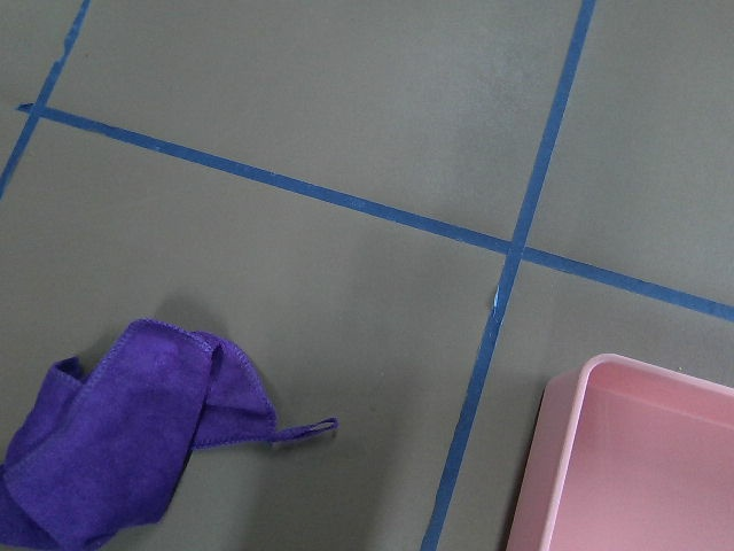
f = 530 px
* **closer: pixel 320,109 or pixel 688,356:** pixel 688,356
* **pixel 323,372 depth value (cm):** 38.3
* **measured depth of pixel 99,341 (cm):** 40.0
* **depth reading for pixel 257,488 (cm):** 37.2
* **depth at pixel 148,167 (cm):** 42.4
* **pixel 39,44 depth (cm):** 45.4
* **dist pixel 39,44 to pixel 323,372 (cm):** 37.5
